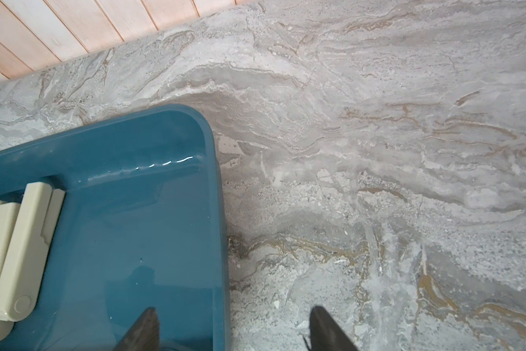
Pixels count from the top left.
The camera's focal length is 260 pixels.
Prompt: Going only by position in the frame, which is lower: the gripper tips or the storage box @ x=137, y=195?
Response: the gripper tips

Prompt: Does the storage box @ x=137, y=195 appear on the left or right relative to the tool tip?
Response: left

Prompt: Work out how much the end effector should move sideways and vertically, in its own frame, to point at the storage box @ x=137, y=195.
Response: left 119 mm / down 68 mm

